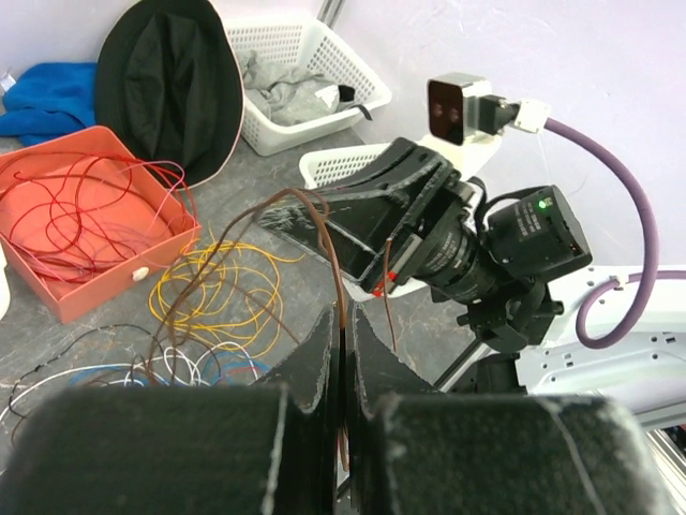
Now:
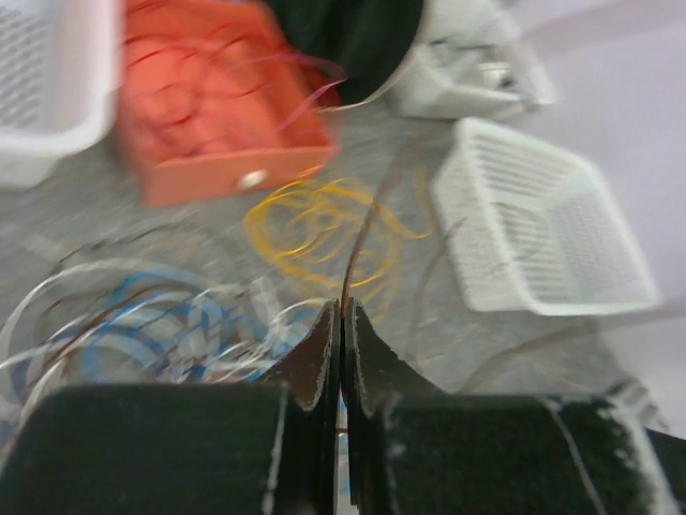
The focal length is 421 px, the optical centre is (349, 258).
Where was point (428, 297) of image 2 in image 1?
[316, 306]
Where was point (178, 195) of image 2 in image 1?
[86, 307]
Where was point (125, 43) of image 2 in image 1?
[3, 197]
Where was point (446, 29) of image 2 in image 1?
[276, 72]
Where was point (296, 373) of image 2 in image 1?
on the gripper
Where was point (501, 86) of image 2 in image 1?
[340, 103]
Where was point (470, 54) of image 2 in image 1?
[305, 85]
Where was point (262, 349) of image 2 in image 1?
hidden
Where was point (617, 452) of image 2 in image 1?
on the gripper
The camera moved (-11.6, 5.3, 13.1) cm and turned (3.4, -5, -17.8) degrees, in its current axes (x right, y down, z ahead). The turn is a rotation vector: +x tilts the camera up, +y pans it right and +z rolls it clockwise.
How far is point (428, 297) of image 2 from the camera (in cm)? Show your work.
Match in image 1: (316, 306)
Lens distortion: small
Corrected for the turn = (316, 306) rotated by (-3.4, 5, 17.8) degrees = (335, 324)
Shift in x = 335 - 428 = -93 px
Pixels from centre = 335 - 349 = -14 px
Depth = (focal length * move right - pixels from centre * move ahead) / shift = (421 * (-11.6) - (-14) * 13.1) / (-93) = (-4883.6 - (-183.4)) / (-93) = -4700.2 / (-93) = 50.5 cm
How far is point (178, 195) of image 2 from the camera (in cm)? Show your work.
Match in image 1: (86, 307)
Lens distortion: small
Corrected for the turn = (86, 307) rotated by (-3.4, 5, 17.8) degrees = (127, 255)
Shift in y = 255 - 195 = 60 px
Pixels from centre = 255 - 258 = -3 px
Depth = (focal length * move down - pixels from centre * move ahead) / shift = (421 * 5.3 - (-3) * 13.1) / 60 = (2231.3 - (-39.3)) / 60 = 2270.6 / 60 = 37.8 cm
